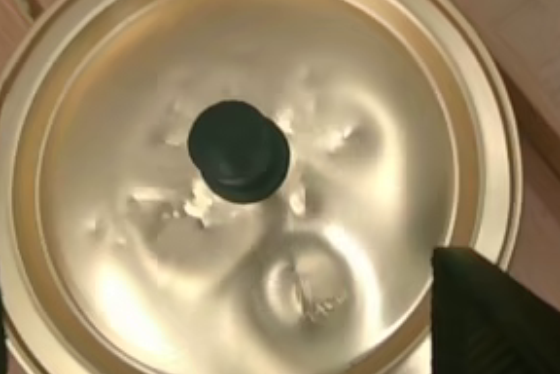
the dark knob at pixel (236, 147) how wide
Close to 2.5 centimeters.
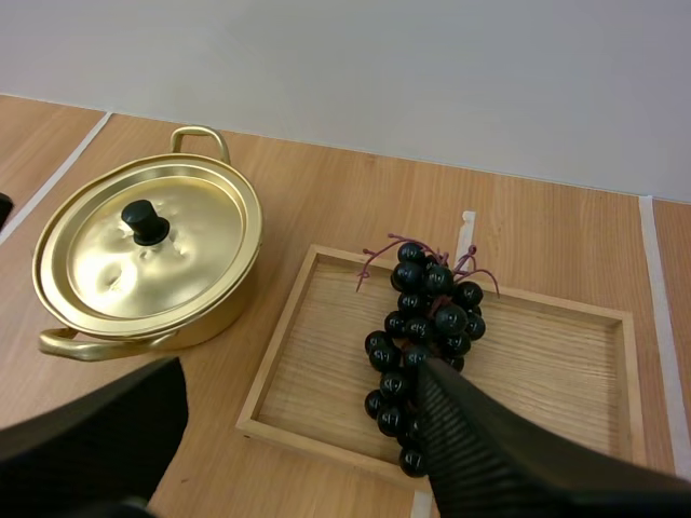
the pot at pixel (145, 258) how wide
Close to 16.1 centimeters.
